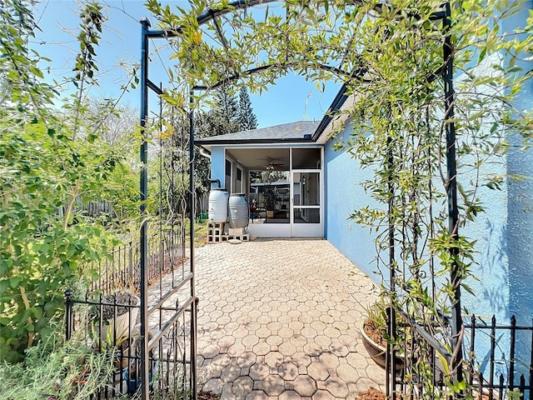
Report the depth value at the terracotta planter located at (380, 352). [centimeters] 190.2 centimeters
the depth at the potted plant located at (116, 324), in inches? 66.4 inches
